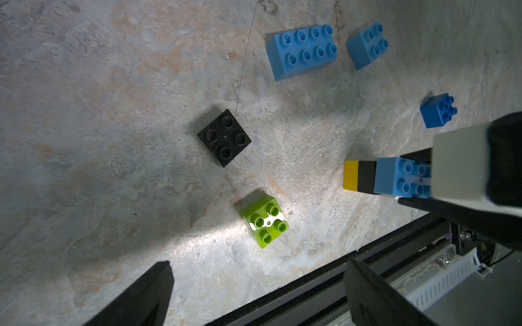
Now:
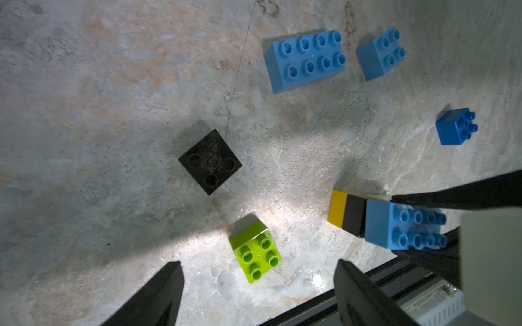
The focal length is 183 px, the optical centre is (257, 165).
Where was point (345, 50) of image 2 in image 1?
[336, 42]
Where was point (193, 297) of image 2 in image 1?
[210, 265]
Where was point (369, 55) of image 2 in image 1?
[357, 47]
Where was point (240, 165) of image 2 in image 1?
[250, 140]
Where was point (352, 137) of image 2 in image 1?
[346, 120]
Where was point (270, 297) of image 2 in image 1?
[279, 266]
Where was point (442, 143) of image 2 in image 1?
[427, 126]
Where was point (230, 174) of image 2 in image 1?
[242, 149]
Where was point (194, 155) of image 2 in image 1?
[211, 131]
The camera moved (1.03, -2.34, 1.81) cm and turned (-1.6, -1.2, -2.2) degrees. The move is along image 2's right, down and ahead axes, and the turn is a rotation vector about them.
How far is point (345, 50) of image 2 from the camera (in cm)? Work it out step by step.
In image 1: (336, 42)
Lens distortion: small, but non-square pixels can throw off triangulation
Depth ≈ 18.1 cm
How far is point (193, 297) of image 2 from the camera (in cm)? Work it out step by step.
In image 1: (210, 265)
Lens distortion: small, but non-square pixels can throw off triangulation
Depth ≈ 14.9 cm
